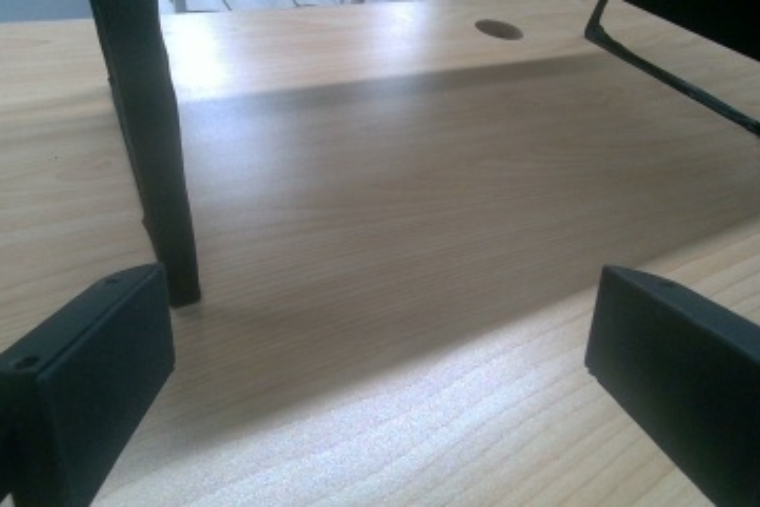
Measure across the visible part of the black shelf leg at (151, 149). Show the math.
Physical size ~ 1.2 cm
Edge pixels: (130, 155), (179, 143)
Size in pixels = sqrt((179 - 130)**2 + (155 - 143)**2) = 50 px
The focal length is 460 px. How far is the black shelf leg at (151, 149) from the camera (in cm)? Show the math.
Depth = focal length * physical size / size in pixels = 460 * 1.2 / 50 = 11.0 cm
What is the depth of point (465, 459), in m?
0.140
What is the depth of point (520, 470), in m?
0.140
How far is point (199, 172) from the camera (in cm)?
22.3
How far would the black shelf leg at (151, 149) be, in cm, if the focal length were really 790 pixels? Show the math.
Depth = focal length * physical size / size in pixels = 790 * 1.2 / 50 = 19.0 cm
